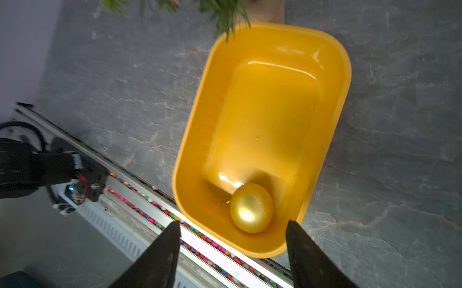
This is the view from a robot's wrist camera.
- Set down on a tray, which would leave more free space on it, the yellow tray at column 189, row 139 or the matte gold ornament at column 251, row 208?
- The matte gold ornament
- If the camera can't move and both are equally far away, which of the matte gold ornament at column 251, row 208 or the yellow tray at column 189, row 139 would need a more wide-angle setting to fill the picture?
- The yellow tray
